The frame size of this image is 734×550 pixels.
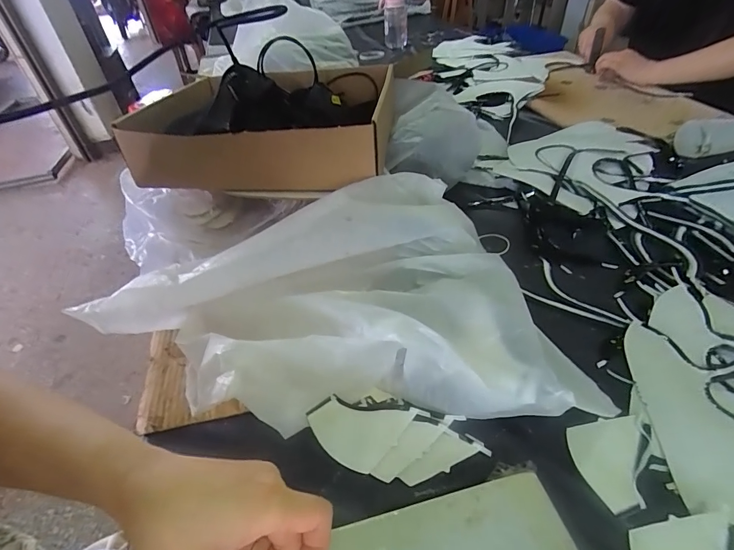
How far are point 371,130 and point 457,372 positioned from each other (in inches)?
10.49

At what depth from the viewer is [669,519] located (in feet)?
0.904

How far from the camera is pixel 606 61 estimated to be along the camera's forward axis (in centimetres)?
90.1

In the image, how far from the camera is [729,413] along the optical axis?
31.9cm

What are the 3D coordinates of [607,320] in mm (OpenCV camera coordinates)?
(269, 51, 424)

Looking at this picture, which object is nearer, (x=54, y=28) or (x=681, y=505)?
(x=681, y=505)

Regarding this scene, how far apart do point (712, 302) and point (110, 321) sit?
599 millimetres

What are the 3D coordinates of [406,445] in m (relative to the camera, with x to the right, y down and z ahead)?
(0.033, 0.145, 0.322)

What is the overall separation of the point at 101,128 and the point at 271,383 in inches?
105.44

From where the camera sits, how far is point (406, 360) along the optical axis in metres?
0.342

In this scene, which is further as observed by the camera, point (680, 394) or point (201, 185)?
point (201, 185)

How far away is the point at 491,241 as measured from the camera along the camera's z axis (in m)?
0.547

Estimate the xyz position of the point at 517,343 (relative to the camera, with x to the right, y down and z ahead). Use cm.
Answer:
(13.2, 6.0, 33.3)

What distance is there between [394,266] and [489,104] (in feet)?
2.297

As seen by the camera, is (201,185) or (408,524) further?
(201,185)

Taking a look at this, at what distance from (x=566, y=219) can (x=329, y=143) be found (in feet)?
1.195

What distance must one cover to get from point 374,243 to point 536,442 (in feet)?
0.783

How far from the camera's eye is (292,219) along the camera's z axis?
1.316 ft

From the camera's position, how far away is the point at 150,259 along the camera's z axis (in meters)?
0.499

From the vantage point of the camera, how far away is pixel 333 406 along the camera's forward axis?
1.132 feet

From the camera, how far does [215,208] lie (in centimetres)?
54.1

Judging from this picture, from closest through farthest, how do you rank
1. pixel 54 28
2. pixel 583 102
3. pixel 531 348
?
pixel 531 348, pixel 583 102, pixel 54 28

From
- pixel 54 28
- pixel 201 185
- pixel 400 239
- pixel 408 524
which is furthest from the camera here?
pixel 54 28
